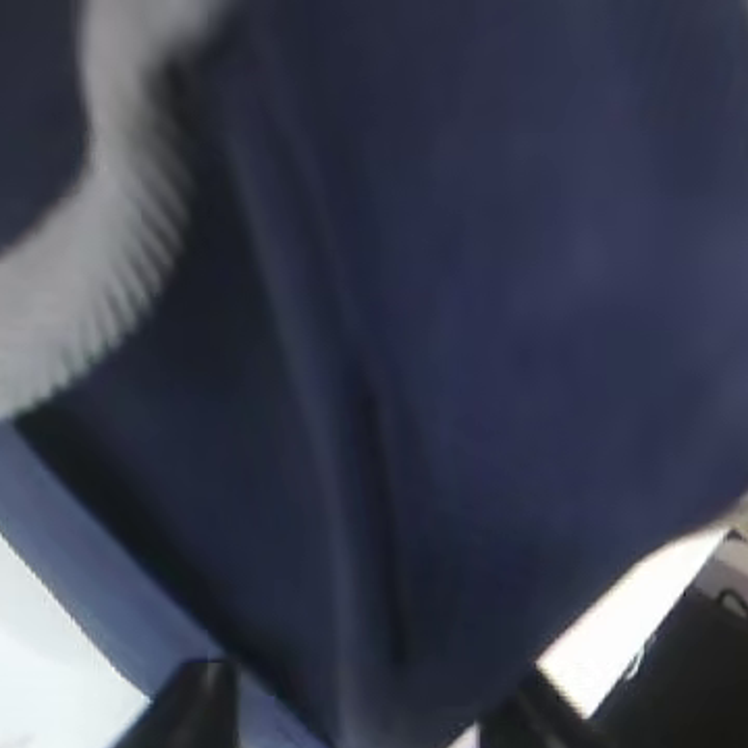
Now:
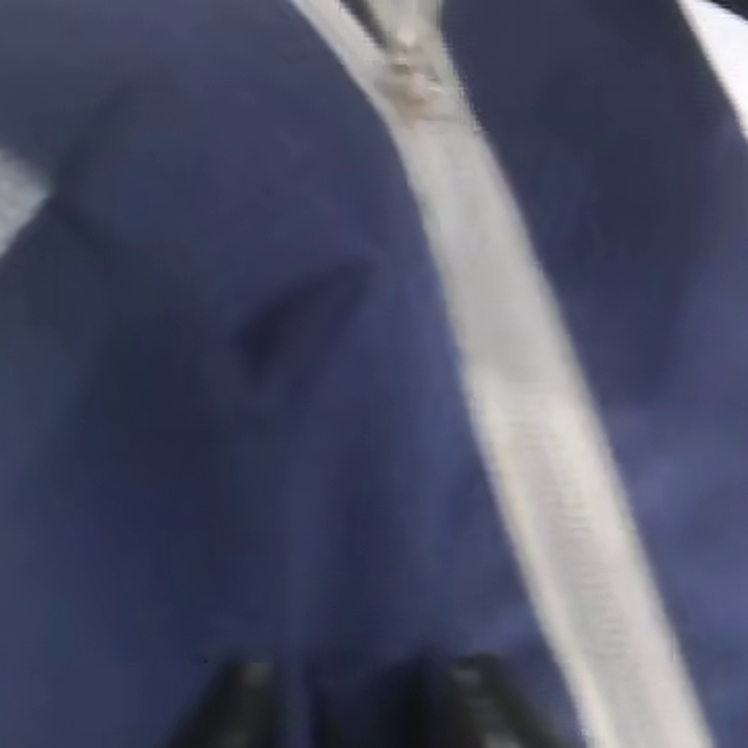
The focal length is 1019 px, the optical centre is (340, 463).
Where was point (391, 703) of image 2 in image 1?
moved
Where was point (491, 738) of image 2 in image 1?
on the gripper
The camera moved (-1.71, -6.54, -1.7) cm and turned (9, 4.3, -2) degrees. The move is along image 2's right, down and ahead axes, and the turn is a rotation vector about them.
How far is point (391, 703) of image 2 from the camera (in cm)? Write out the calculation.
Same point in image 1: it moved, so can't triangulate
Depth by eye ≈ 12.3 cm
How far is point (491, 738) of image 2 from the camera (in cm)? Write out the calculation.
Same point in image 1: it moves with the camera, so can't triangulate
Depth by eye ≈ 9.6 cm
